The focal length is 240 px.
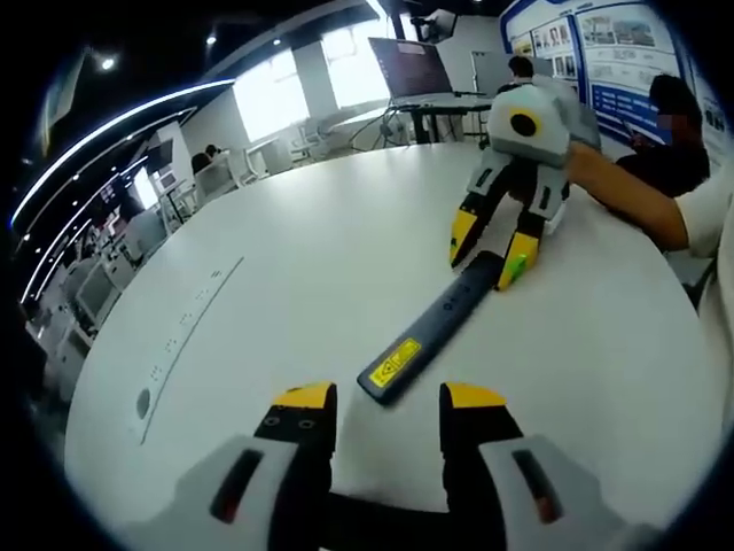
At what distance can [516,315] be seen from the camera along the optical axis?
15.5cm

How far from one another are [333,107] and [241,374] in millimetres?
4721

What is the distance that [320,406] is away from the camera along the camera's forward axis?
86 mm

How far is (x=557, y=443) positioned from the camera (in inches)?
3.31

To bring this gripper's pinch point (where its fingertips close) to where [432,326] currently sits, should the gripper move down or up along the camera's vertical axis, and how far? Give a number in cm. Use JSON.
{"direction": "up", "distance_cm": 2.0}

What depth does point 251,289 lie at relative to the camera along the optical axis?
0.792 feet

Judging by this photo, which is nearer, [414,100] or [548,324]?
[548,324]

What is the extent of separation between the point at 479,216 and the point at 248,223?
0.40m

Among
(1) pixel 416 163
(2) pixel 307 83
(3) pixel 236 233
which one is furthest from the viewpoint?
(2) pixel 307 83

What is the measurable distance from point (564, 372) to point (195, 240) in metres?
0.67

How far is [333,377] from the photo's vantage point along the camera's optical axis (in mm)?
150

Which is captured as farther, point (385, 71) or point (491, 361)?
point (385, 71)

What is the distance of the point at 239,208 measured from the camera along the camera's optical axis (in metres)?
0.50

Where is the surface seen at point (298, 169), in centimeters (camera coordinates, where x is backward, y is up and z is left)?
(-63.7, 32.7, 25.2)

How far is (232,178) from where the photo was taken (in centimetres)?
195.4

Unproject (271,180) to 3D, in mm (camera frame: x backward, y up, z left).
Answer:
(-629, 296, 338)

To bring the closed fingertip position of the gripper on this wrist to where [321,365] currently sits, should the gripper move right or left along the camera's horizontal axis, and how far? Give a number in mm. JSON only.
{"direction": "left", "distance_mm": 41}

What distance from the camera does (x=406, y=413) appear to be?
124mm

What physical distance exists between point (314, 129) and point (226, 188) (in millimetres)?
2664

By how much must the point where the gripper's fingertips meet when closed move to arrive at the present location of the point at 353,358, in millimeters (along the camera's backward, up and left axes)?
(-34, -4, 18)

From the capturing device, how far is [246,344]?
0.18m

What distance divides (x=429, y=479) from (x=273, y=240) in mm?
328

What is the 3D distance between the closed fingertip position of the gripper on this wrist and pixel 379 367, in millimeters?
13

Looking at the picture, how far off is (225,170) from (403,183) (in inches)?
93.65

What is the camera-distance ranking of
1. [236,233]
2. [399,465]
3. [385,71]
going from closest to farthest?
[399,465] < [236,233] < [385,71]

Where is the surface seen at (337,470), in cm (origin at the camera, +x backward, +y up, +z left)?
(-10.3, -10.7, 2.6)

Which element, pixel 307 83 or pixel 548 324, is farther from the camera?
pixel 307 83
